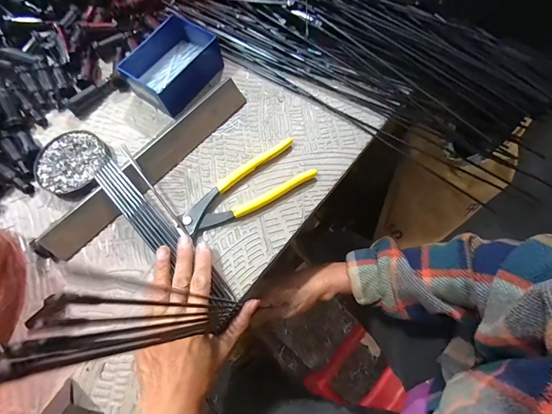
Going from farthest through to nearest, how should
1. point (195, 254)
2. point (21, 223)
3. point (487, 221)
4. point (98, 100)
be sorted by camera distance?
point (487, 221)
point (98, 100)
point (21, 223)
point (195, 254)

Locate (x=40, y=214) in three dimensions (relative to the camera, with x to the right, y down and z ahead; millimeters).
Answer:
(-280, 9, 354)

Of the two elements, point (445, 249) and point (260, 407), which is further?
point (260, 407)

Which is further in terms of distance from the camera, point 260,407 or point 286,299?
point 260,407

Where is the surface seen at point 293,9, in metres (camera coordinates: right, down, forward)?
(0.022, -0.257, 0.387)

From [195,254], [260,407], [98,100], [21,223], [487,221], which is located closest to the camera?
[195,254]

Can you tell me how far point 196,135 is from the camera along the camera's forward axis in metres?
0.37

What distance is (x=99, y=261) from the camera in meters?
0.33

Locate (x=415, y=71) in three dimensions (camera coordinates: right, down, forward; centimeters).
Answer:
(17.0, -16.5, 36.3)

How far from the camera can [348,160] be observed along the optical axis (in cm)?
35.1

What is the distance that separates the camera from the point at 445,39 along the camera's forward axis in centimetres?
34.9

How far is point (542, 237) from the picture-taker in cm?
28.8

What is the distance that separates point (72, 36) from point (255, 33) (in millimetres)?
260

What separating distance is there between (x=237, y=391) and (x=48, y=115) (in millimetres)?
531

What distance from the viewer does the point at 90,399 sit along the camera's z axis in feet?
0.93

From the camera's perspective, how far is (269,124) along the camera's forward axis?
377 millimetres

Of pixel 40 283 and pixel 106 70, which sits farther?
pixel 106 70

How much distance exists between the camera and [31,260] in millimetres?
336

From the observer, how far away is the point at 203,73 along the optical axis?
39.5 cm

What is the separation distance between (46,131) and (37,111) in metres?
0.03

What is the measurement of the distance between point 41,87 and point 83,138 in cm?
11.7

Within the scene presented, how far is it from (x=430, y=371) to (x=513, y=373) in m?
0.26

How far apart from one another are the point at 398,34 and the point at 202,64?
0.817ft
